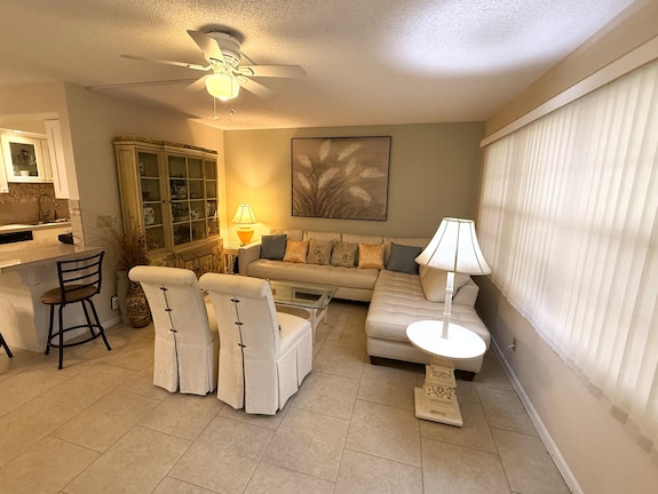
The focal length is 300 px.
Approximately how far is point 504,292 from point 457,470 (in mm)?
1587

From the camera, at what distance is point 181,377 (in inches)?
87.5

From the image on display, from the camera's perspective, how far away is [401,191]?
4371 millimetres

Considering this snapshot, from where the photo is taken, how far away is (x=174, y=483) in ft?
5.10

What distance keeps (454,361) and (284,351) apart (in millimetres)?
1389

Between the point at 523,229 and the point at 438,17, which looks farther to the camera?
the point at 523,229

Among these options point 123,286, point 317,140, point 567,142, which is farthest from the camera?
point 317,140

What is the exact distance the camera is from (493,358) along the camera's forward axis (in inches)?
113

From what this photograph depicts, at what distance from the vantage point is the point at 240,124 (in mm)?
4305

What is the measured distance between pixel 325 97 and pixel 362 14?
4.92 feet

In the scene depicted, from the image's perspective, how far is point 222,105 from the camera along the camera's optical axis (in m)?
3.31

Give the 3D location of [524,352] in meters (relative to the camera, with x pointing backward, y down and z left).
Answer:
(-2.32, 0.80, -1.48)

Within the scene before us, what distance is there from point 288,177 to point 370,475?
399 cm

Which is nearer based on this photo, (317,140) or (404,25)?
(404,25)

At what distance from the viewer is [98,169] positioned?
2907 mm

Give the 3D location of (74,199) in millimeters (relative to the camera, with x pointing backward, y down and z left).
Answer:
(-2775, -465, 2470)

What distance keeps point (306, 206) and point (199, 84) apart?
9.21 ft

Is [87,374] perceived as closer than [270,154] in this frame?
Yes

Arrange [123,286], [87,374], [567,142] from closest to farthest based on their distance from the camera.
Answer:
[567,142], [87,374], [123,286]

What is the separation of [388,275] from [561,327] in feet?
6.89

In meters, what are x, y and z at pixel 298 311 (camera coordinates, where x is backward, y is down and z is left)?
(-2.98, 0.65, 0.32)

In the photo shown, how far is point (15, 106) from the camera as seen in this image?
271cm

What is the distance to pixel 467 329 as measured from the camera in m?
2.29
